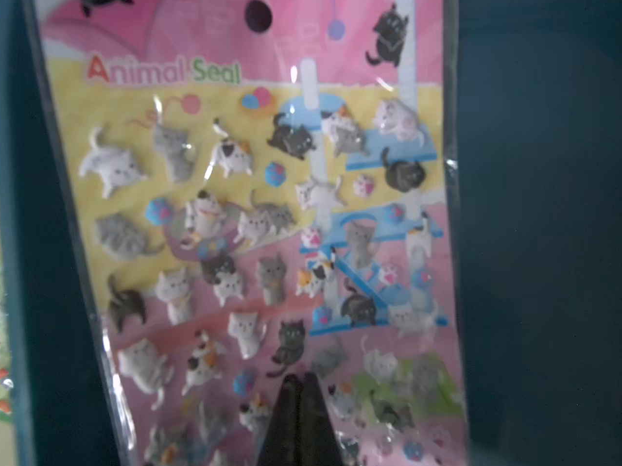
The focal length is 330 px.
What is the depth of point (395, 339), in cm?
10.0
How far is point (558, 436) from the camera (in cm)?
9.4
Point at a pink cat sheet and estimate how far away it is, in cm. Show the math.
Position in the image: (247, 93)
Opposite edges: (75, 218), (447, 211)
Size in the image = √((447 − 75)² + (218 − 211)²) = 372 px
Actual size ≈ 9.8 cm
Distance = focal length × actual size / size in the image = 330 × 9.8 / 372 = 8.7 cm
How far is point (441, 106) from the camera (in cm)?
8.9
